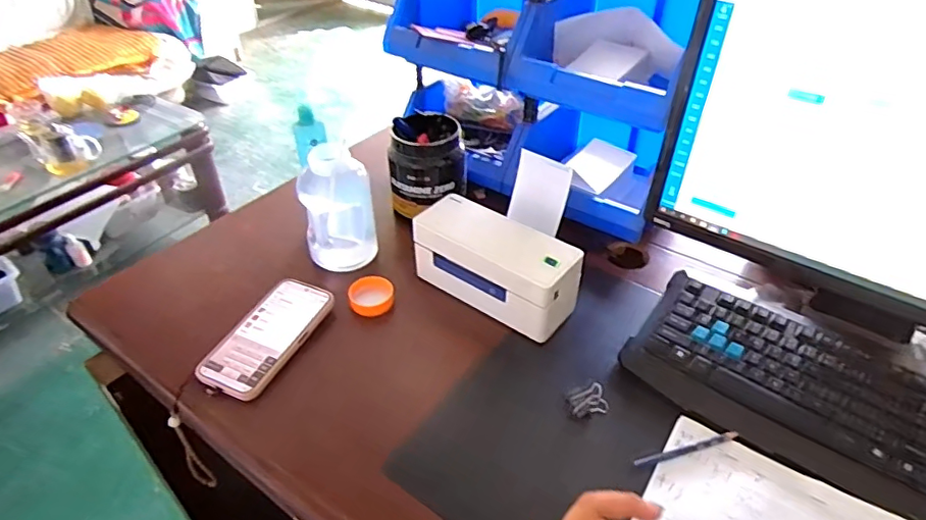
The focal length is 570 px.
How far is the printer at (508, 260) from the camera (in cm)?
70.1
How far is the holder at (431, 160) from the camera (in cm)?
83.2
